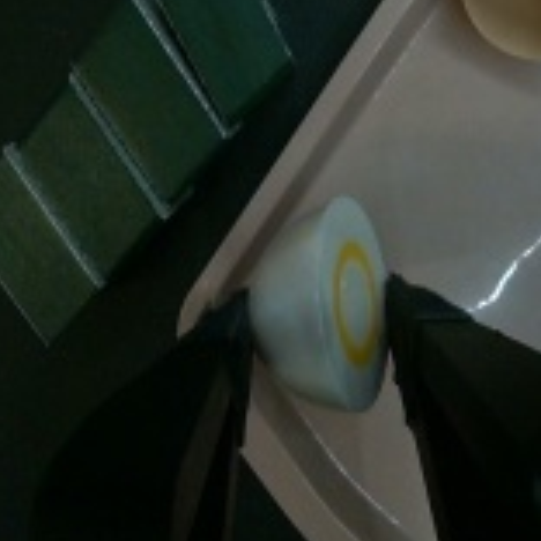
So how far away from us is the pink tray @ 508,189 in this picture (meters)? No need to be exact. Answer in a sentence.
The pink tray @ 508,189 has a depth from the camera of 0.18 m.

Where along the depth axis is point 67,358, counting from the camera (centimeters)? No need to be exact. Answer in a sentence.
From the lens, point 67,358 is about 20 cm away.

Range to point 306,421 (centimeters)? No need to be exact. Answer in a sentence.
In camera coordinates, point 306,421 has a depth of 20 cm.

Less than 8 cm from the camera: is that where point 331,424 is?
no

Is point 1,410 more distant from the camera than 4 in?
yes

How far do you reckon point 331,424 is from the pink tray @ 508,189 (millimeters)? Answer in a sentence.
The distance separating point 331,424 and the pink tray @ 508,189 is roughly 87 mm.

